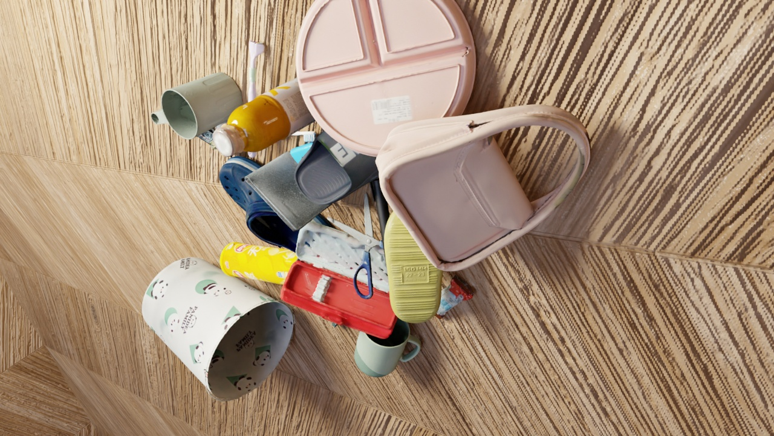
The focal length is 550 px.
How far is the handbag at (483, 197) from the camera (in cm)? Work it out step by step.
Edge pixels: (375, 162), (589, 162)
Physical span across the line of sight ≈ 25.3 cm
Apparent span = 589 − 375 = 214 px
Depth = focal length × physical span ÷ apparent span = 550 × 25.3 ÷ 214 = 65.0 cm
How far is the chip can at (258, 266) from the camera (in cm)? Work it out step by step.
Edge pixels: (220, 255), (290, 267)
Physical span across the line of sight ≈ 13.8 cm
Apparent span = √((290 − 220)² + (267 − 255)²) = 71 px
Depth = focal length × physical span ÷ apparent span = 550 × 13.8 ÷ 71 = 106.9 cm
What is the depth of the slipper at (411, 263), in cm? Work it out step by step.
Edge pixels: (394, 212), (406, 322)
Physical span across the line of sight ≈ 16.4 cm
Apparent span = √((406 − 394)² + (322 − 212)²) = 111 px
Depth = focal length × physical span ÷ apparent span = 550 × 16.4 ÷ 111 = 81.3 cm
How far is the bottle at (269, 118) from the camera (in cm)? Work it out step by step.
Edge pixels: (214, 145), (303, 101)
Physical span across the line of sight ≈ 13.8 cm
Apparent span = √((303 − 214)² + (145 − 101)²) = 99 px
Depth = focal length × physical span ÷ apparent span = 550 × 13.8 ÷ 99 = 76.7 cm
